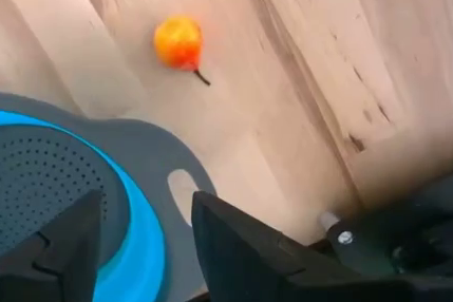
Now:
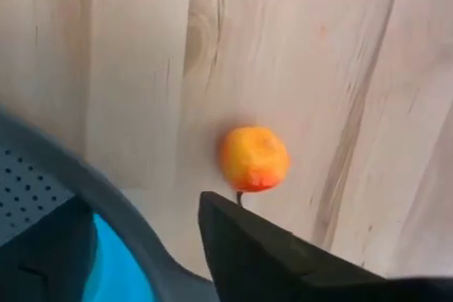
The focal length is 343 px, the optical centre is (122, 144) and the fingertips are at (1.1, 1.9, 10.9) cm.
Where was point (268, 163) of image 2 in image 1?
[179, 35]
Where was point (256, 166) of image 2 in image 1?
[173, 43]
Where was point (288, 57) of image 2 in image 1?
out of view
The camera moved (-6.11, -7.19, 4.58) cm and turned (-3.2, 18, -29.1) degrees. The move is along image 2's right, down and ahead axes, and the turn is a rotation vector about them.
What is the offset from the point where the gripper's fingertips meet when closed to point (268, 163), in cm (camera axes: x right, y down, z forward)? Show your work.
Same point in image 1: (179, 35)
Lens distortion: small
With the camera's turn undone = (179, 35) rotated by (3.2, -18, 29.1) degrees = (125, 32)
Disparity in x = 125 - 268 = -143 px
Pixels from centre = 125 - 122 = 3 px
Depth = (focal length * move right - pixels from centre * move ahead) / disparity = (343 * (-6.11) - 3 * 4.58) / (-143) = (-2095.73 - 13.74) / (-143) = -2109.47 / (-143) = 14.8 cm
Right of the camera = (x - centre x) * depth / focal length = (268 - 122) * 14.8 / 343 = 6.3 cm
Down from the camera = (y - centre y) * depth / focal length = (163 - 144) * 14.8 / 343 = 0.8 cm
Offset = (right, down, depth) - fingertips = (6.3, 0.8, 14.8) - (1.1, 1.9, 10.9) = (5.2, -1.1, 3.9) cm
Is that point where the fingertips would close? no
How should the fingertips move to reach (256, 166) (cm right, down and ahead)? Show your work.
Same point in image 1: (173, 43)
Lens distortion: small
With the camera's turn undone = (173, 43) rotated by (3.2, -18, 29.1) degrees = (117, 36)
Disparity in x = 117 - 256 = -139 px
Pixels from centre = 117 - 122 = -5 px
Depth = (focal length * move right - pixels from centre * move ahead) / disparity = (343 * (-6.11) - (-5) * 4.58) / (-139) = (-2095.73 - (-22.9)) / (-139) = -2072.83 / (-139) = 14.9 cm
Right of the camera = (x - centre x) * depth / focal length = (256 - 122) * 14.9 / 343 = 5.8 cm
Down from the camera = (y - centre y) * depth / focal length = (166 - 144) * 14.9 / 343 = 1.0 cm
Offset = (right, down, depth) - fingertips = (5.8, 1.0, 14.9) - (1.1, 1.9, 10.9) = (4.7, -0.9, 4.0) cm
Is that point where the fingertips would close? no
